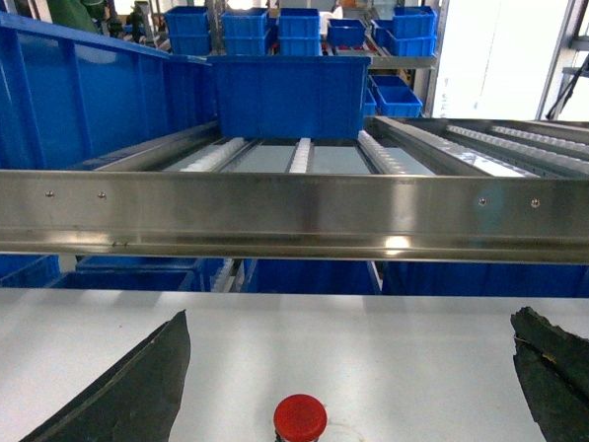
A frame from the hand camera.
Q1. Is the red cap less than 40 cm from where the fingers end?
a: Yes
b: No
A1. a

